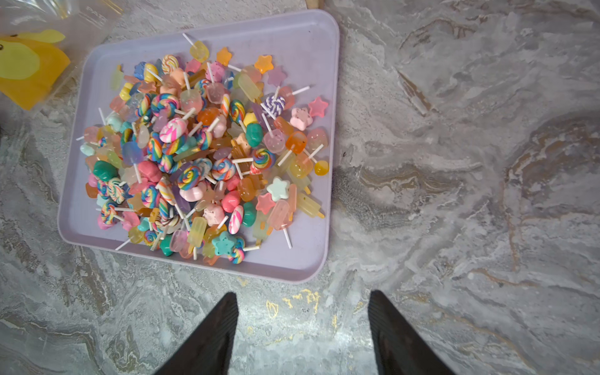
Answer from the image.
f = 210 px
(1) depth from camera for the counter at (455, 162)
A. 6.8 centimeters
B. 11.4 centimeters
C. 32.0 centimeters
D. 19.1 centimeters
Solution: D
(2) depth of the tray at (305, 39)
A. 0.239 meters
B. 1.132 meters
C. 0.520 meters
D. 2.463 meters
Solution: A
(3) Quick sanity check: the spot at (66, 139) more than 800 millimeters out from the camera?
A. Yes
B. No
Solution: B
